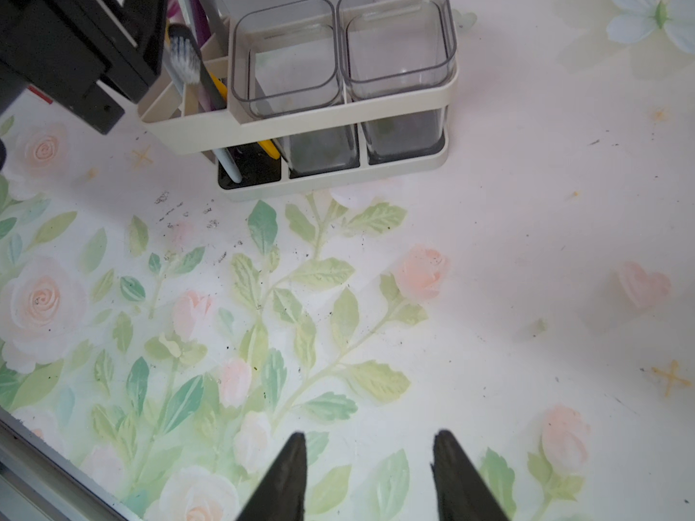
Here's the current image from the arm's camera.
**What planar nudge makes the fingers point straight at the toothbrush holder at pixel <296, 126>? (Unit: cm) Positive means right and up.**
-5.6, 6.4

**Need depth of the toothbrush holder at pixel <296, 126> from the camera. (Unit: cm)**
23.8

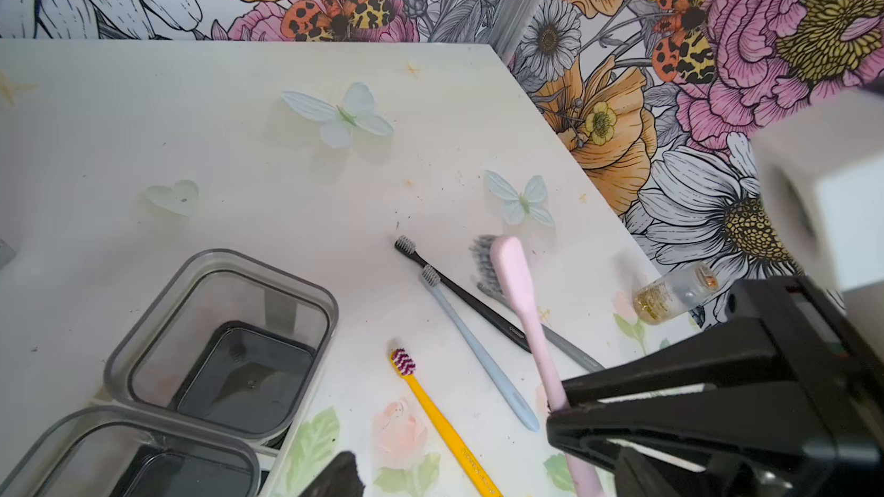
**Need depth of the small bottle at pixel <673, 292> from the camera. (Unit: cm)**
45.5

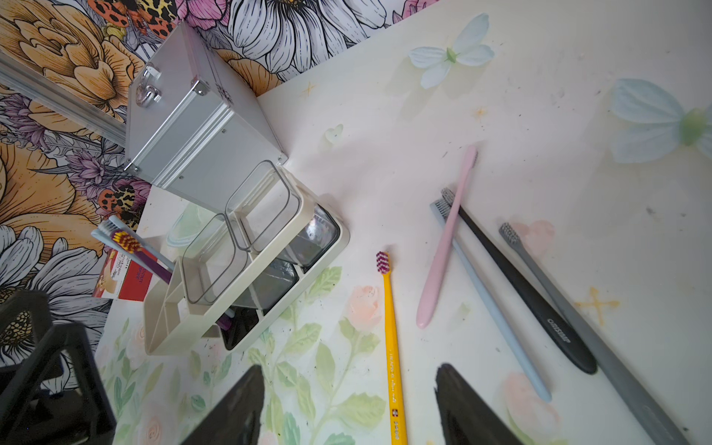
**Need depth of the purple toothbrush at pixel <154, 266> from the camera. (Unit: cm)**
27.5

